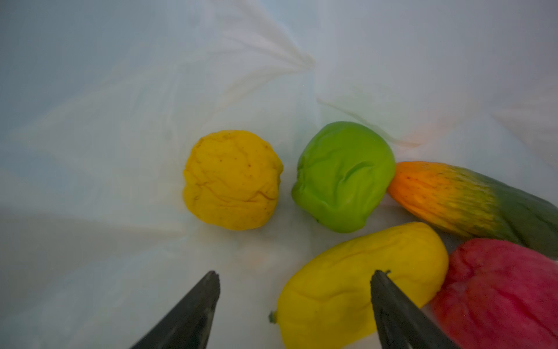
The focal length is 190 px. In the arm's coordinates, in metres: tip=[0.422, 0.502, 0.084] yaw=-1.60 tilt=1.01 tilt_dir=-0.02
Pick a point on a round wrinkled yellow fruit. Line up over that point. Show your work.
Round wrinkled yellow fruit: at (232, 180)
Where the gripper would land: (291, 283)
Offset right in the image ≈ -0.038 m
Offset up in the image ≈ 0.054 m
Image right, in the arm's axes = (cos(yaw), sin(yaw)) = (cos(-1.60), sin(-1.60)) = (-0.029, -1.000)
Image up, in the arm's axes = (-sin(yaw), cos(yaw)) = (1.000, -0.029)
Move = offset right × image right + offset up × image up = -0.038 × (-0.029, -1.000) + 0.054 × (1.000, -0.029) = (0.055, 0.036) m
Target = tip + move = (0.422, 0.502) + (0.055, 0.036) = (0.477, 0.538) m
Length of the move = √(0.055² + 0.036²) = 0.066 m
Lined up before moving (within 0.02 m)? 0.066 ≥ 0.02, so no
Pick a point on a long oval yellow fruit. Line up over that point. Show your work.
Long oval yellow fruit: at (341, 295)
Where the gripper would land: (291, 283)
Offset right in the image ≈ 0.028 m
Offset up in the image ≈ -0.006 m
Image right, in the arm's axes = (cos(yaw), sin(yaw)) = (cos(-1.60), sin(-1.60)) = (-0.029, -1.000)
Image up, in the arm's axes = (-sin(yaw), cos(yaw)) = (1.000, -0.029)
Move = offset right × image right + offset up × image up = 0.028 × (-0.029, -1.000) + (-0.006) × (1.000, -0.029) = (-0.007, -0.028) m
Target = tip + move = (0.422, 0.502) + (-0.007, -0.028) = (0.415, 0.474) m
Length of the move = √((-0.007)² + (-0.028)²) = 0.029 m
Lined up before moving (within 0.02 m)? 0.029 ≥ 0.02, so no
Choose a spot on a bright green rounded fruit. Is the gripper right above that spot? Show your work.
Bright green rounded fruit: at (343, 176)
Where the gripper would land: (291, 283)
Offset right in the image ≈ 0.032 m
Offset up in the image ≈ 0.054 m
Image right, in the arm's axes = (cos(yaw), sin(yaw)) = (cos(-1.60), sin(-1.60)) = (-0.029, -1.000)
Image up, in the arm's axes = (-sin(yaw), cos(yaw)) = (1.000, -0.029)
Move = offset right × image right + offset up × image up = 0.032 × (-0.029, -1.000) + 0.054 × (1.000, -0.029) = (0.053, -0.034) m
Target = tip + move = (0.422, 0.502) + (0.053, -0.034) = (0.475, 0.468) m
Length of the move = √(0.053² + (-0.034)²) = 0.063 m
Lined up (within 0.02 m)? 0.063 ≥ 0.02, so no
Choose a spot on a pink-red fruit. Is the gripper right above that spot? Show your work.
Pink-red fruit: at (498, 293)
Where the gripper would land: (291, 283)
Offset right in the image ≈ 0.104 m
Offset up in the image ≈ -0.006 m
Image right, in the arm's axes = (cos(yaw), sin(yaw)) = (cos(-1.60), sin(-1.60)) = (-0.029, -1.000)
Image up, in the arm's axes = (-sin(yaw), cos(yaw)) = (1.000, -0.029)
Move = offset right × image right + offset up × image up = 0.104 × (-0.029, -1.000) + (-0.006) × (1.000, -0.029) = (-0.009, -0.104) m
Target = tip + move = (0.422, 0.502) + (-0.009, -0.104) = (0.413, 0.398) m
Length of the move = √((-0.009)² + (-0.104)²) = 0.104 m
Lined up (within 0.02 m)? 0.104 ≥ 0.02, so no
